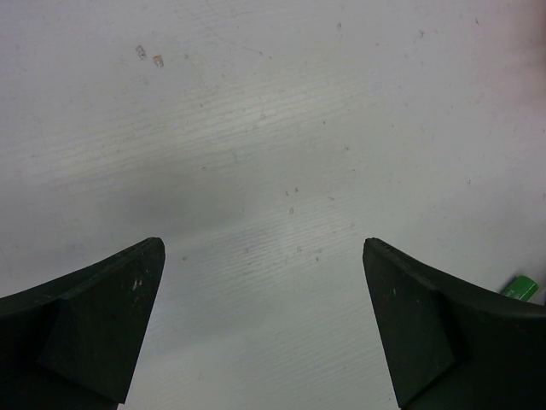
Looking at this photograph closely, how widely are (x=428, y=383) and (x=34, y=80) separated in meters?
0.241

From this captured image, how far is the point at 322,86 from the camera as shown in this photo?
0.806ft

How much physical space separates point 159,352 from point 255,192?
13.2 centimetres

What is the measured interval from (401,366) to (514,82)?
31.2 centimetres

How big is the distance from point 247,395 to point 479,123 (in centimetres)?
30.5

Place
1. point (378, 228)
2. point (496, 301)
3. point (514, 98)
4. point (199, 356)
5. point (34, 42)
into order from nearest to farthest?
1. point (496, 301)
2. point (34, 42)
3. point (199, 356)
4. point (378, 228)
5. point (514, 98)

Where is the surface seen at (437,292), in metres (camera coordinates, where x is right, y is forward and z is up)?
(0.041, 0.083, -0.021)

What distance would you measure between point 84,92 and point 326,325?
0.240 metres

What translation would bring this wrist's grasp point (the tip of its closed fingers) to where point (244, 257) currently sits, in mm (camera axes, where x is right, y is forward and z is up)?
(-17, 95, -19)

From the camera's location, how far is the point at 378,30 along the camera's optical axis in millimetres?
254

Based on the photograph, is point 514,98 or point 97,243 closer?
point 97,243

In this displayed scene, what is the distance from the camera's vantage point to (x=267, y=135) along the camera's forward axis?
0.780 ft

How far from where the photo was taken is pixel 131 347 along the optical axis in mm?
118

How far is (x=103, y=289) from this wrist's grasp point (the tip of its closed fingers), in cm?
6.8

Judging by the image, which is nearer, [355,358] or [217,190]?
[217,190]

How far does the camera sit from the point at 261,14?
226 mm

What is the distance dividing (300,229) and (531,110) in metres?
0.255

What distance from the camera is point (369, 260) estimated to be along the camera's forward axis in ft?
0.462

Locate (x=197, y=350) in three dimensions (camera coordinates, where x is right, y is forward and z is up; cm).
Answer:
(-5.7, 24.3, -10.3)

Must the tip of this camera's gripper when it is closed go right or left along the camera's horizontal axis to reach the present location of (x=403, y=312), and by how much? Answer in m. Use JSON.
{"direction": "right", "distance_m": 0.046}

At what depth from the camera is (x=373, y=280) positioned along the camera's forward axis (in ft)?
0.448

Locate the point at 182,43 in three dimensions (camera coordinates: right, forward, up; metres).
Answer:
(-0.059, 0.213, 0.107)

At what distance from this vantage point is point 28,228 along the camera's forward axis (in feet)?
0.656

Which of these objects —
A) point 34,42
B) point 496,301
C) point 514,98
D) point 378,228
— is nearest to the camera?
point 496,301

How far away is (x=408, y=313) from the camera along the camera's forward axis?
101mm

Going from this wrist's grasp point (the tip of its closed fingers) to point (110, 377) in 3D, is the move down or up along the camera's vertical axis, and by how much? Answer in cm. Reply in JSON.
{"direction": "down", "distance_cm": 3.6}

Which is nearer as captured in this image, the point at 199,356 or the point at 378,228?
the point at 199,356
